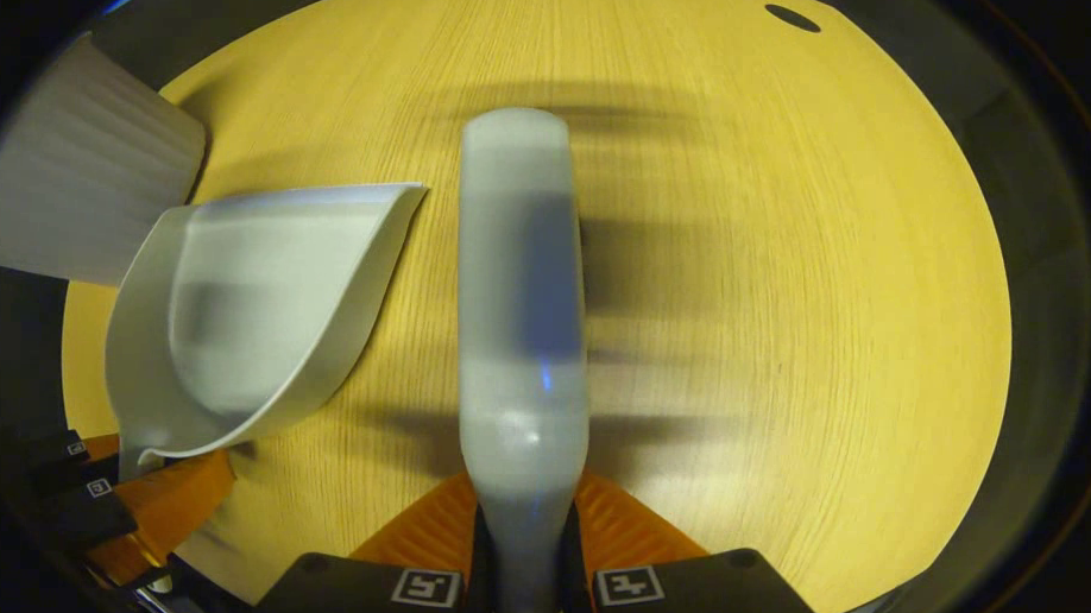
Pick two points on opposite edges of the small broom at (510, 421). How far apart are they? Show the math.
Real span ≈ 3.6 cm
Endpoints: (460, 421), (588, 421)
Span in pixels = 588 − 460 = 128 px
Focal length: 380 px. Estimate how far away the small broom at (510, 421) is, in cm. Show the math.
Depth = focal length × real span ÷ span in pixels = 380 × 3.6 ÷ 128 = 10.7 cm
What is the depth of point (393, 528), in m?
0.09
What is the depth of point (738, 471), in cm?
13.8
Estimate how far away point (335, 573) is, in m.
0.06
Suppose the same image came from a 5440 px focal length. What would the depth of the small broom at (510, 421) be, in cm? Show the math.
Depth = focal length × real span ÷ span in pixels = 5440 × 3.6 ÷ 128 = 153.0 cm
